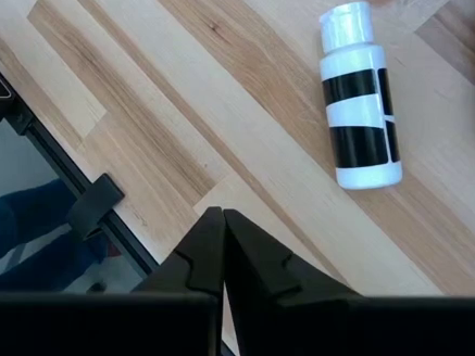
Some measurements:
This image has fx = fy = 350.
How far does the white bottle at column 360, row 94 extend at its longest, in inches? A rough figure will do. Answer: I'd put the white bottle at column 360, row 94 at 4 in.
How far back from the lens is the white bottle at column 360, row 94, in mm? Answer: Roughly 183 mm from the viewpoint.
